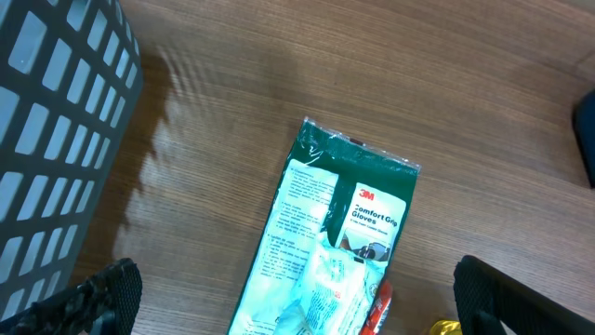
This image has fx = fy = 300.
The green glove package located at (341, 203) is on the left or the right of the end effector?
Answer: right
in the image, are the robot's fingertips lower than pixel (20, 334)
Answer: no
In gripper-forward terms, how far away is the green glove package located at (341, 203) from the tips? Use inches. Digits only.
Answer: 7.2
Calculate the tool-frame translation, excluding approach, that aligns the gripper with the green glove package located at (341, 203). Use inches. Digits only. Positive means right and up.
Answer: 1.7, -3.6
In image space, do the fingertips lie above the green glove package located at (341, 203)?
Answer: no
